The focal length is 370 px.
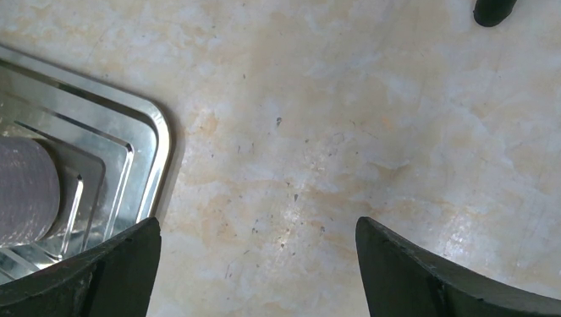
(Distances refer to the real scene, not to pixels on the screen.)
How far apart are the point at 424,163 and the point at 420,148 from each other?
10 mm

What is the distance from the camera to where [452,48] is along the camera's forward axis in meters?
0.237

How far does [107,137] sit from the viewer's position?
316 millimetres

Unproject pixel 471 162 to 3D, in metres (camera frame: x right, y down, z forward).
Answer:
(0.119, 0.003, 0.231)

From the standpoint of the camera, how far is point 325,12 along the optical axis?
262 millimetres

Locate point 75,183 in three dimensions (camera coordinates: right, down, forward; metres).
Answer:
(-0.189, 0.023, 0.328)

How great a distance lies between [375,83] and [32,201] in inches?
11.58

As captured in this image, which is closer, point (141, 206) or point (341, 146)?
point (341, 146)

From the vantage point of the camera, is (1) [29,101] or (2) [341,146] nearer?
(2) [341,146]

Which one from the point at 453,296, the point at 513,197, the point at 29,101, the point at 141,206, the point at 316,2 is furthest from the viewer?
the point at 29,101

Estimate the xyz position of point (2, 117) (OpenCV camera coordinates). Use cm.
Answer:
(-28.0, -4.2, 35.7)

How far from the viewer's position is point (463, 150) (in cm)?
23.3

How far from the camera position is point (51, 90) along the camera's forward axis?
1.104ft

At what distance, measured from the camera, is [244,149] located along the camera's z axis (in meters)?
0.278

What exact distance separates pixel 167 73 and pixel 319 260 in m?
0.191

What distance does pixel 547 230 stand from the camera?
0.714 ft

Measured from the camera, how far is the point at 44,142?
340 mm

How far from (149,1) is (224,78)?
0.327 feet

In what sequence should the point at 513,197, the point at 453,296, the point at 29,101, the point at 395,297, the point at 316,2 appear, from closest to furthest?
1. the point at 453,296
2. the point at 395,297
3. the point at 513,197
4. the point at 316,2
5. the point at 29,101

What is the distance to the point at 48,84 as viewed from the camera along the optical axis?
1.108 ft

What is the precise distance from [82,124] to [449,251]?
314 millimetres

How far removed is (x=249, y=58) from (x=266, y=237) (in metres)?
0.135

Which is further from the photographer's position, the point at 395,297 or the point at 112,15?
the point at 112,15
